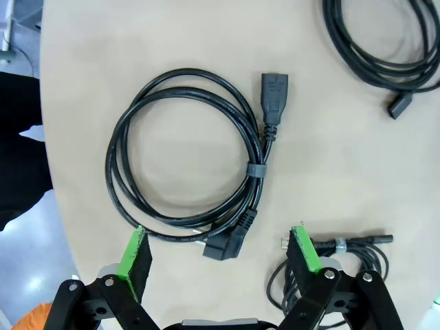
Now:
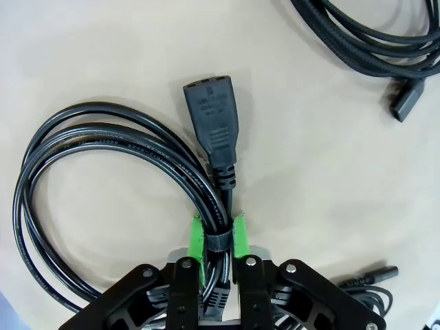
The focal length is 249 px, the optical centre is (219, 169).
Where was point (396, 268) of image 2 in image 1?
[391, 236]
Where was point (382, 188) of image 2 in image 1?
[381, 165]
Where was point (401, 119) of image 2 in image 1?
[394, 117]
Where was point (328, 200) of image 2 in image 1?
[343, 164]
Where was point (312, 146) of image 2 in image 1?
[334, 125]
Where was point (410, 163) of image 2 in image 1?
[403, 152]
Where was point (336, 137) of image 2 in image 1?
[350, 122]
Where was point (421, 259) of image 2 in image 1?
[414, 241]
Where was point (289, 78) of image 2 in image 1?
[324, 82]
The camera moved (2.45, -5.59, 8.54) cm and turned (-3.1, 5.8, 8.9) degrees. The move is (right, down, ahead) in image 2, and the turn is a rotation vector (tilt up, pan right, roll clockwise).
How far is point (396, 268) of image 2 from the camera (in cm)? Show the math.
Same point in image 1: (391, 236)
Lens distortion: too large to triangulate
Depth ≈ 17.4 cm
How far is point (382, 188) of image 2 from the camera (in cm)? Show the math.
Same point in image 1: (381, 165)
Lens distortion: too large to triangulate
Depth ≈ 15.7 cm
